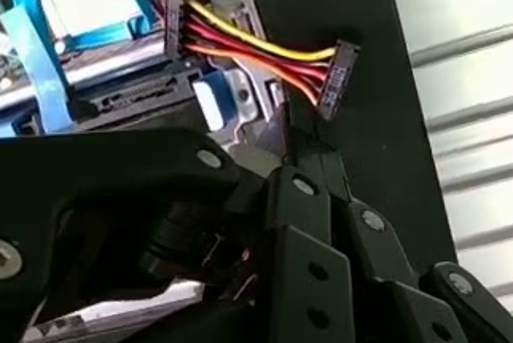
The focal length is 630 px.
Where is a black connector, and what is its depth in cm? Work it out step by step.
Position in the image: (340, 69)
Endpoints: (323, 116), (349, 44)
Span in the image = √((349 − 323)² + (116 − 44)²) = 77 px
True span ≈ 2.0 cm
Depth = focal length × true span ÷ span in the image = 630 × 2.0 ÷ 77 = 16.4 cm
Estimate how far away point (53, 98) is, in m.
0.17
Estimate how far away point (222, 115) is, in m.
0.20
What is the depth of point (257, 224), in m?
0.12
